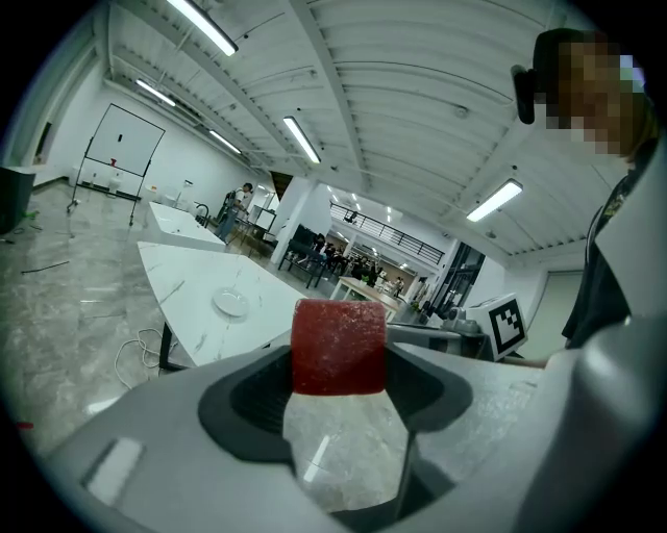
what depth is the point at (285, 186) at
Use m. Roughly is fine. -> About 5.4 m.
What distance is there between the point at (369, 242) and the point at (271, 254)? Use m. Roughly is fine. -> Approximately 3.5 m.
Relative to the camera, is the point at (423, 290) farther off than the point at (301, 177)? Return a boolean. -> true
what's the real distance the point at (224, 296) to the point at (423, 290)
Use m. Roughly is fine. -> Approximately 7.4 m.
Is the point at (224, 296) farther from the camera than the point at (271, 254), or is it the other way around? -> The point at (271, 254) is more distant.
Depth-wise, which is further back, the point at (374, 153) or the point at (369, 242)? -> The point at (369, 242), by depth.
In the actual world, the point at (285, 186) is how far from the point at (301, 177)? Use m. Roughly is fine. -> It's about 1.3 m.
